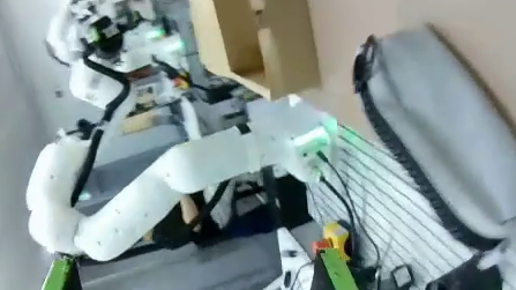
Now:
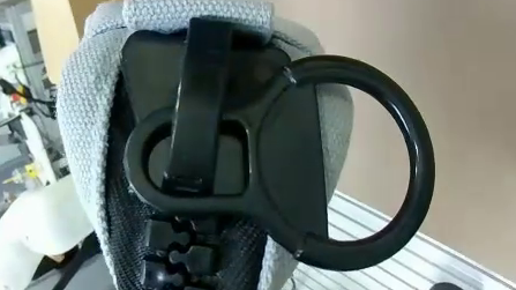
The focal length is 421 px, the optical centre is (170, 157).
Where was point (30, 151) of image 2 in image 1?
[186, 133]
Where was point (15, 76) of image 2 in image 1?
[179, 63]
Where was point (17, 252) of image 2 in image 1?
[159, 188]
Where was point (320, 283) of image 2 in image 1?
[397, 253]
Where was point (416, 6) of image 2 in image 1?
[407, 12]
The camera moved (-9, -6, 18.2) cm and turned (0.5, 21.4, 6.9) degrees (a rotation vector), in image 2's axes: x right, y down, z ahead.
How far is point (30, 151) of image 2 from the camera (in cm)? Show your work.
Same point in image 1: (186, 133)
Lens distortion: too large to triangulate
Estimated depth ≈ 262.1 cm
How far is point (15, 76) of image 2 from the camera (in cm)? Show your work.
Same point in image 1: (179, 63)
Lens distortion: too large to triangulate
Estimated depth ≈ 206.2 cm
